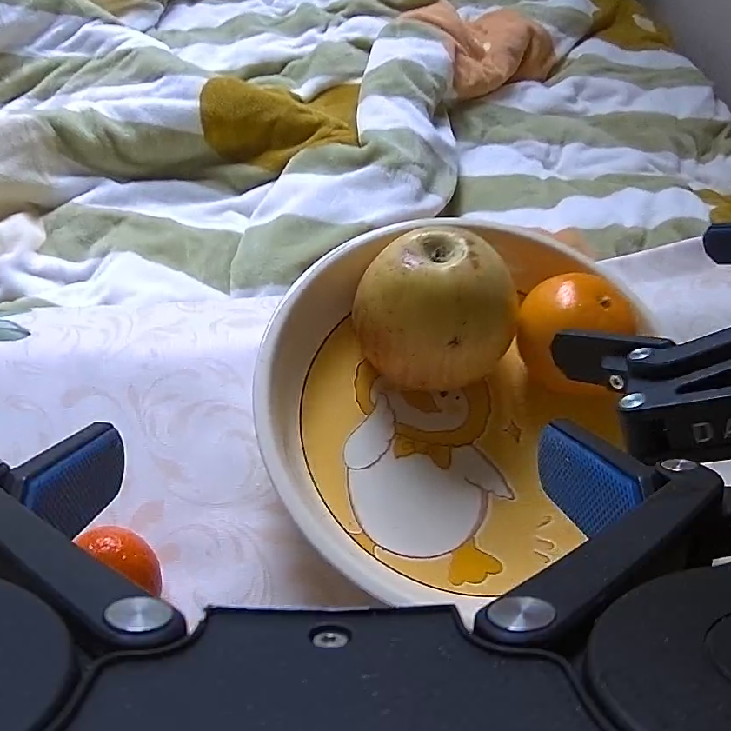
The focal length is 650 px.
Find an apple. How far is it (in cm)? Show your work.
Position in the image: (438, 298)
Edge pixels: (352, 308), (517, 308)
Size in the image = 517 − 352 = 165 px
True size ≈ 7.0 cm
Depth = focal length × true size ÷ size in the image = 650 × 7.0 ÷ 165 = 27.6 cm
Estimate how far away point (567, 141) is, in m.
0.76
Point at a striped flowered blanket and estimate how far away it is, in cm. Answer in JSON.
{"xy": [138, 106], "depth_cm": 64.4}
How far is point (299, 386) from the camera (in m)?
0.28
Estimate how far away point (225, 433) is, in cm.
27.5
